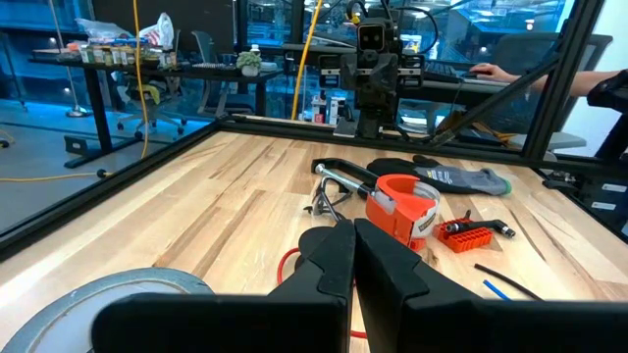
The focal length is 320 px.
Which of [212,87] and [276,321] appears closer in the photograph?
[276,321]

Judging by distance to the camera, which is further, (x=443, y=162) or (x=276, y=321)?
(x=443, y=162)

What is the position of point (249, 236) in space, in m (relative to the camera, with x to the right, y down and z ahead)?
(-0.082, 0.070, 0.387)

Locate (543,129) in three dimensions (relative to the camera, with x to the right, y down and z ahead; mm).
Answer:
(478, -105, 665)

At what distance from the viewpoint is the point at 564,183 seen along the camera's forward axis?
60.3cm

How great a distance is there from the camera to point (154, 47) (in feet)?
7.277

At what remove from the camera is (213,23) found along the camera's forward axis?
3.280 meters

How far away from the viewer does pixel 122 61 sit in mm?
2033

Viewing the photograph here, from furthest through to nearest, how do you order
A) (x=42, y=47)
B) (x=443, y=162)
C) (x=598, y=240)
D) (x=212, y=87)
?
1. (x=42, y=47)
2. (x=212, y=87)
3. (x=443, y=162)
4. (x=598, y=240)

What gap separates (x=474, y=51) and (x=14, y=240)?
374.0 cm

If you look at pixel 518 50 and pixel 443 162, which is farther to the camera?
pixel 518 50

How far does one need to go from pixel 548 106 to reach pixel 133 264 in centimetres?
77.6

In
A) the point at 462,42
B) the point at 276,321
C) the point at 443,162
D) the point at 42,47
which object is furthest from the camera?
the point at 42,47

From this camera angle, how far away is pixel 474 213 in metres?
0.485

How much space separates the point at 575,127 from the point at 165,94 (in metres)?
3.350

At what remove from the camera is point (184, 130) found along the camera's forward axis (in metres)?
3.365

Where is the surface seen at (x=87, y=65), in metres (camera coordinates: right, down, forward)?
(-1.486, -0.743, 2.036)

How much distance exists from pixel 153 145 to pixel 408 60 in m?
2.992

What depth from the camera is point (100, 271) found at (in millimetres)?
315

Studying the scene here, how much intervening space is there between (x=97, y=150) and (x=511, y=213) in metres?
3.147

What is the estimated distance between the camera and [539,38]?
4.232 feet

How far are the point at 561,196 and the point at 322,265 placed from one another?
66.2 cm

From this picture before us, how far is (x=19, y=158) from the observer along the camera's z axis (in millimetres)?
2500
